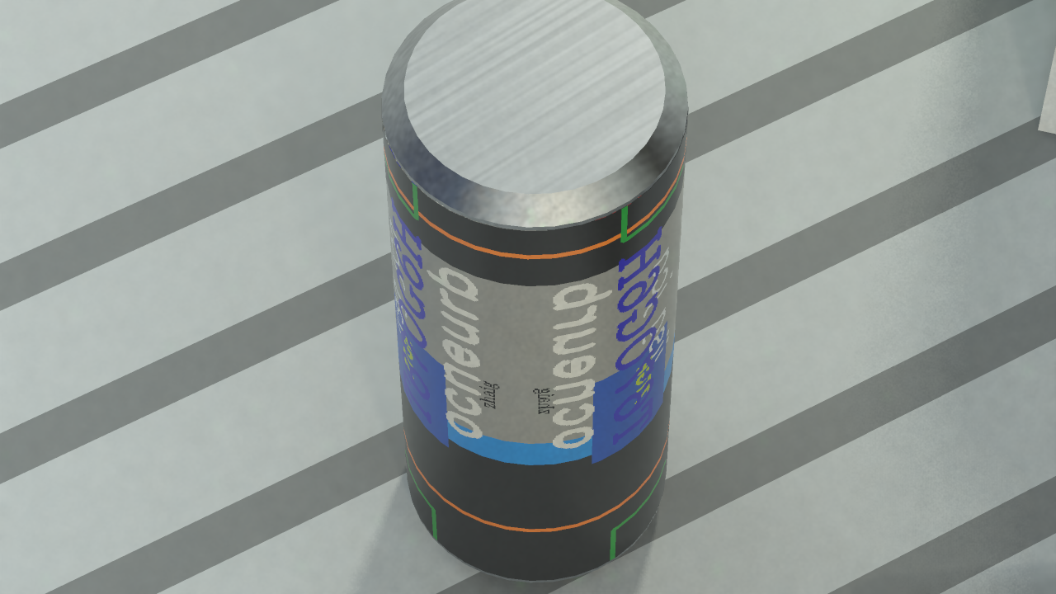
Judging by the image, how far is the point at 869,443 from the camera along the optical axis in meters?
0.678

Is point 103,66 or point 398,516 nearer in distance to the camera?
point 398,516

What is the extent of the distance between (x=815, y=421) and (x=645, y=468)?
0.056 metres

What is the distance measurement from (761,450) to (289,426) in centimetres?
9.8

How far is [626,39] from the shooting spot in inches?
22.32

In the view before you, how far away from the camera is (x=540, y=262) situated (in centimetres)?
55.9

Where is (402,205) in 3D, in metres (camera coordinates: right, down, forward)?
(-0.022, -0.016, 0.568)

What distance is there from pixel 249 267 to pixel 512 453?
4.39 inches

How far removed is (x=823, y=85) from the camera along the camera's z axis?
2.390 ft

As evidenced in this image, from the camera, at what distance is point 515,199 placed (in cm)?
55.0

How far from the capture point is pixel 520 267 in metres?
0.561

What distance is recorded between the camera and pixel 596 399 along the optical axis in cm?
60.1

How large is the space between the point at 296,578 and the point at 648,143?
0.150 metres

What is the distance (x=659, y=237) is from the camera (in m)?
0.573

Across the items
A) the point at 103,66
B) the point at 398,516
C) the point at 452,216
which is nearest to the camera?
the point at 452,216

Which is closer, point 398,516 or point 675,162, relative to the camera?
point 675,162

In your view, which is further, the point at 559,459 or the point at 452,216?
the point at 559,459

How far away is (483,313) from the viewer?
22.65 inches

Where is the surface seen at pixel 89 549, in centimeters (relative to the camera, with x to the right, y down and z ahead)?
(-8.9, 5.1, 66.5)

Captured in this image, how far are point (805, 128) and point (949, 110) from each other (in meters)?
0.033

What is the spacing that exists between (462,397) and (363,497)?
75 mm

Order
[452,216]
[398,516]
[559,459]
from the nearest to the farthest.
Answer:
[452,216], [559,459], [398,516]

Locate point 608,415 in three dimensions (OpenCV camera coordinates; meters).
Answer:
(0.015, 0.022, 0.608)
